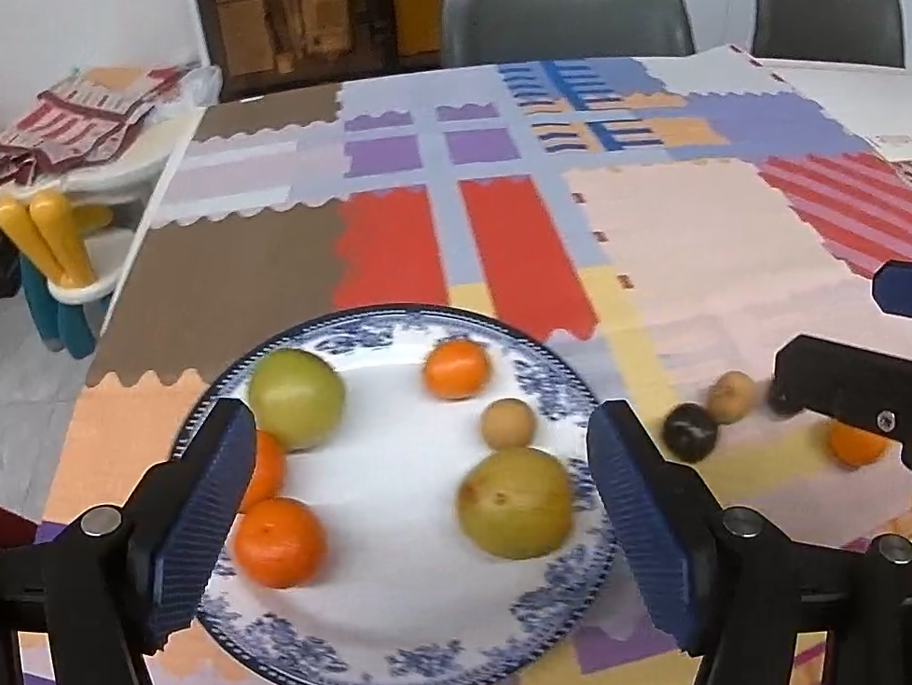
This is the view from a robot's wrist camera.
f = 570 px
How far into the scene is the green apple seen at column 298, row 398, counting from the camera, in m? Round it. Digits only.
0.25
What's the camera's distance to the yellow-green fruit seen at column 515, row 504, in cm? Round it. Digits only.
20
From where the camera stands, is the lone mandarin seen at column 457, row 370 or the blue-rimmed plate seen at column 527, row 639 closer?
blue-rimmed plate
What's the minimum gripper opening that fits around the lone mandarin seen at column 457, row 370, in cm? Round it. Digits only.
3
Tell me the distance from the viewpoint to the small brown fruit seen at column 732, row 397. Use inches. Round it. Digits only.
10
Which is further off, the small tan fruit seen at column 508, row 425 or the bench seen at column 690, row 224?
bench
